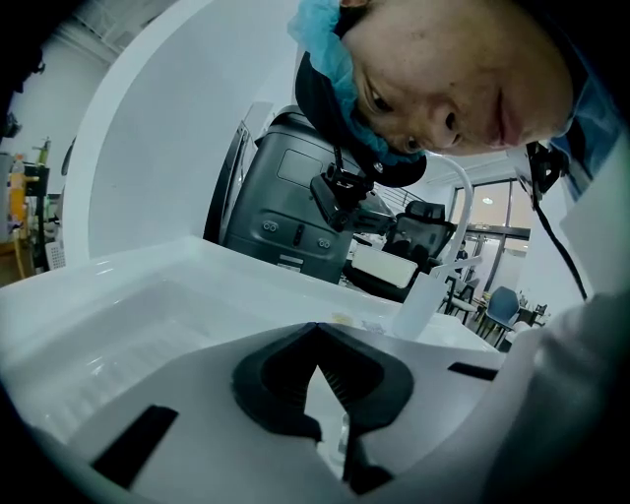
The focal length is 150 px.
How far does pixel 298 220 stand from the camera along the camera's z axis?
55.5 cm

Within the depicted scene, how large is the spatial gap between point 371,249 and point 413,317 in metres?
0.603

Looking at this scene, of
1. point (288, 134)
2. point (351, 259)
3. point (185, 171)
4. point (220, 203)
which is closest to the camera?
point (185, 171)

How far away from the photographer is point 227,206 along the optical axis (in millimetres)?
737

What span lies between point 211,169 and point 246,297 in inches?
9.88

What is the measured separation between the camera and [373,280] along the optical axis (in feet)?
2.458

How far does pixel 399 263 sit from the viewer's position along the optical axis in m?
0.687

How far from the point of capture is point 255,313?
178 millimetres

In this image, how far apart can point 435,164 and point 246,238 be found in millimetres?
6648

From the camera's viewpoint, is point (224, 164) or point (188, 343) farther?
point (224, 164)

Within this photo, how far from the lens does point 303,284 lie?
24.6 cm

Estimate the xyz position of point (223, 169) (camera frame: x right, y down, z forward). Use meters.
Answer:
(-0.445, -0.400, 0.602)

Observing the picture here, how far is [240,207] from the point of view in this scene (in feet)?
1.700

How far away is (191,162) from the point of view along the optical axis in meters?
0.177

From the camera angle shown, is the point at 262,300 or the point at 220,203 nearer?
the point at 262,300

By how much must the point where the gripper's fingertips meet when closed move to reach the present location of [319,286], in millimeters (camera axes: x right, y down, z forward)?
(-1, 7, 142)

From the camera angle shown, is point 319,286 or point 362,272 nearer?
point 319,286

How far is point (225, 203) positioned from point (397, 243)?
1226 millimetres

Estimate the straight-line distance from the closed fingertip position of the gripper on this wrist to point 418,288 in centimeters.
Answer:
18.3

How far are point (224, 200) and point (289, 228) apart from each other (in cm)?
44.6

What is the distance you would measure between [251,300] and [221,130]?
0.309m

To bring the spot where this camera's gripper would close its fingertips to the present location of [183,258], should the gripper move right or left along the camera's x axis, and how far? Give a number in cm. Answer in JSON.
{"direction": "left", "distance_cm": 22.1}

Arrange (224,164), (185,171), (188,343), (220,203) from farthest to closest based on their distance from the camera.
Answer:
1. (220,203)
2. (224,164)
3. (185,171)
4. (188,343)

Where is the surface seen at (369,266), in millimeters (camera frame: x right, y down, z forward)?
(292, 78, 775)

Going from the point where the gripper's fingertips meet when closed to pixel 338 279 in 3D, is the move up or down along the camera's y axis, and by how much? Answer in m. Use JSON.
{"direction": "down", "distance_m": 0.079}

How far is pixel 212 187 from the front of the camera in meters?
0.258

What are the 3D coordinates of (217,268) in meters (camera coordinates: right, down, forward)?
(-0.158, 0.026, 0.213)
